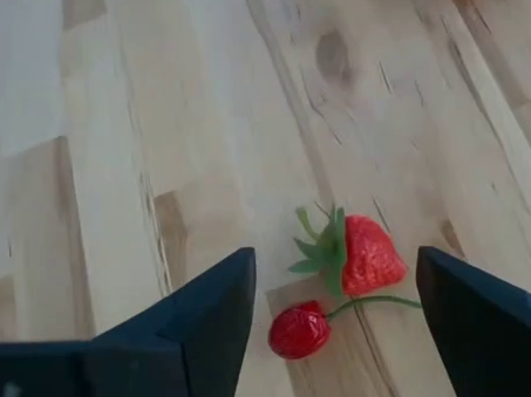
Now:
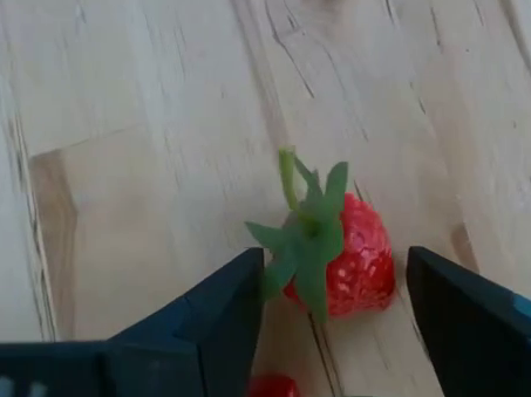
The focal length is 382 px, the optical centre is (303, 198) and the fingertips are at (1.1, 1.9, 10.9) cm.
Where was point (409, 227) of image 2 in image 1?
[412, 225]
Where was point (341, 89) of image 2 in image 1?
[359, 137]
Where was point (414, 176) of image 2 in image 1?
[412, 190]
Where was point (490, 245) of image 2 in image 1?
[468, 232]
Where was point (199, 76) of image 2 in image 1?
[264, 135]
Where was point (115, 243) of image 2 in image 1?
[213, 251]
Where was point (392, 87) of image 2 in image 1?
[393, 133]
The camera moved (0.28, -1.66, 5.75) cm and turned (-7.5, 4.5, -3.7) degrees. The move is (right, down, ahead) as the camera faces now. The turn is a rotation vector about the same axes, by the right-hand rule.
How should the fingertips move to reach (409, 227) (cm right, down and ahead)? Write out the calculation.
Match in image 1: (412, 225)
Lens distortion: small
Corrected for the turn = (412, 225) rotated by (7.5, -4.5, 3.7) degrees = (380, 181)
Parallax in y = 181 − 227 = -46 px
Pixels from centre = 181 − 198 = -17 px
Depth = (focal length × move down − pixels from centre × move ahead) ÷ parallax = (382 × (-1.66) − (-17) × 5.75) ÷ (-46) = (-634.12 − (-97.75)) ÷ (-46) = -536.37 ÷ (-46) = 11.7 cm
Right of the camera = (x − centre x) × depth ÷ focal length = (409 − 303) × 11.7 ÷ 382 = 3.2 cm
Down from the camera = (y − centre y) × depth ÷ focal length = (227 − 198) × 11.7 ÷ 382 = 0.9 cm
From the fingertips = (right, down, depth) − fingertips = (3.2, 0.9, 11.7) − (1.1, 1.9, 10.9) = (2.1, -1.0, 0.8) cm
Between the fingers? maybe
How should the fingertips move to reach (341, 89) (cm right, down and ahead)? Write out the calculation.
Match in image 1: (359, 137)
Lens distortion: small
Corrected for the turn = (359, 137) rotated by (7.5, -4.5, 3.7) degrees = (335, 88)
Parallax in x = 335 − 341 = -6 px, too small to triangulate
Depth by eye ≈ 12.1 cm
Right of the camera = (x − centre x) × depth ÷ focal length = (341 − 303) × 12.1 ÷ 382 = 1.2 cm
Down from the camera = (y − centre y) × depth ÷ focal length = (89 − 198) × 12.1 ÷ 382 = -3.5 cm
From the fingertips = (right, down, depth) − fingertips = (1.2, -3.5, 12.1) − (1.1, 1.9, 10.9) = (0.1, -5.4, 1.2) cm
Between the fingers? no
